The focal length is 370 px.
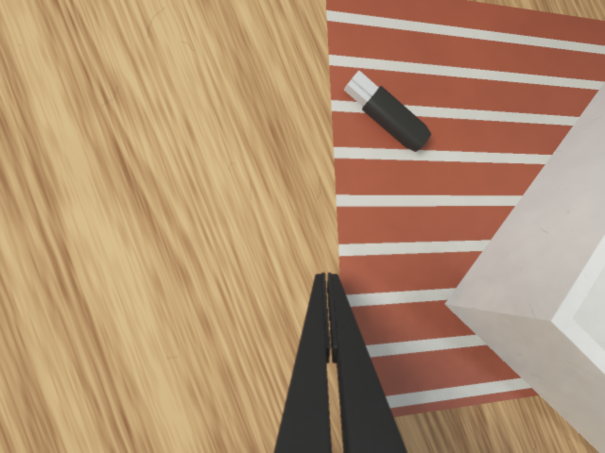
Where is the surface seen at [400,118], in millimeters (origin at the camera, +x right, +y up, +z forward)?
(56, 61, 207)

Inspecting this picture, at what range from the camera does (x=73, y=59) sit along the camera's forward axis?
0.182 meters

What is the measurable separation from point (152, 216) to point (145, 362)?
0.071 meters

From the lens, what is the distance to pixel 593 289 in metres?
0.236

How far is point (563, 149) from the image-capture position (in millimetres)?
238

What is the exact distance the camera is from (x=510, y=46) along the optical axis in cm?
24.7

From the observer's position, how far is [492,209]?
22.9cm

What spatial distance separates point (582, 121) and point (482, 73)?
0.077 metres

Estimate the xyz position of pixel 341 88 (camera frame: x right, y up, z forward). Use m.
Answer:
(0.023, 0.081, 0.214)

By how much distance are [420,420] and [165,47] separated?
0.246 meters

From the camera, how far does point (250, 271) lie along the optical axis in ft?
0.626

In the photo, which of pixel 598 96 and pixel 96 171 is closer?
pixel 96 171

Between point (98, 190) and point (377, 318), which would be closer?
point (98, 190)

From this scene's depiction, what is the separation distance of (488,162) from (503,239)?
0.051 meters

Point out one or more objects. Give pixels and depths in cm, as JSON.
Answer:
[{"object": "plug", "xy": [388, 112], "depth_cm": 20.6}]

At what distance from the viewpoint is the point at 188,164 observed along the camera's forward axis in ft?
0.622

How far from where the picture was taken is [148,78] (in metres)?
0.190
